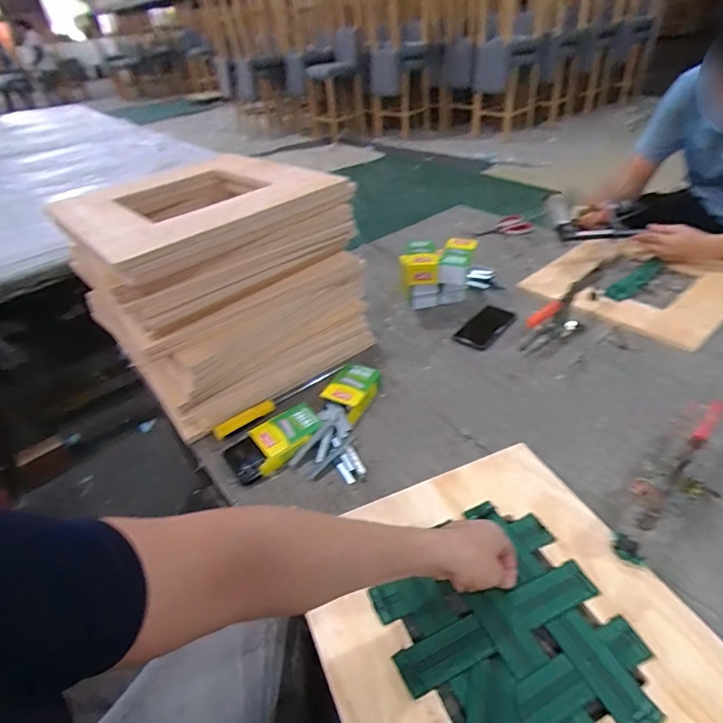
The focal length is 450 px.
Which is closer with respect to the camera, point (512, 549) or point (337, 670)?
point (337, 670)

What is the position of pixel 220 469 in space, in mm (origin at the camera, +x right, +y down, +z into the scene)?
(-237, 182, 758)

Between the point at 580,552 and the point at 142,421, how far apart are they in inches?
60.28

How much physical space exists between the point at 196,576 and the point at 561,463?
58.1 cm

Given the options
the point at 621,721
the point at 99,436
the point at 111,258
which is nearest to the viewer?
the point at 621,721

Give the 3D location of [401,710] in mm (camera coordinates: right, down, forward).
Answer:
(41, 359, 462)

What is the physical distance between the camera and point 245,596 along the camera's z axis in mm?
365

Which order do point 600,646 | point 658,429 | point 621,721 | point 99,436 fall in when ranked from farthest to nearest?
point 99,436 > point 658,429 > point 600,646 > point 621,721

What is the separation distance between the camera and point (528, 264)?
1.209m

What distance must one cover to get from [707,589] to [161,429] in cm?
157.9

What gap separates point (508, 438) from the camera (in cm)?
75.4

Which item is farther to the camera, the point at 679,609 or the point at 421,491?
the point at 421,491

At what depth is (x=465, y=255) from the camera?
38.92 inches

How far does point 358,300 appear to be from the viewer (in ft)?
3.183

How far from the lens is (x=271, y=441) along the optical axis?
751mm

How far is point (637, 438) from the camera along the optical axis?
28.76 inches

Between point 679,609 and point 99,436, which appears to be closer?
point 679,609

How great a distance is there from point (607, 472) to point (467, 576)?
0.342m

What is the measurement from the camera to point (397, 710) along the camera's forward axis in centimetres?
46.3

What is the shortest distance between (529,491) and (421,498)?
0.515ft

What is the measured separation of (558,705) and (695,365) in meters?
0.678

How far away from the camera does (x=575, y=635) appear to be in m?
0.507

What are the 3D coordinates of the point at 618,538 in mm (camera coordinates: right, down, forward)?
(330, 227, 576)
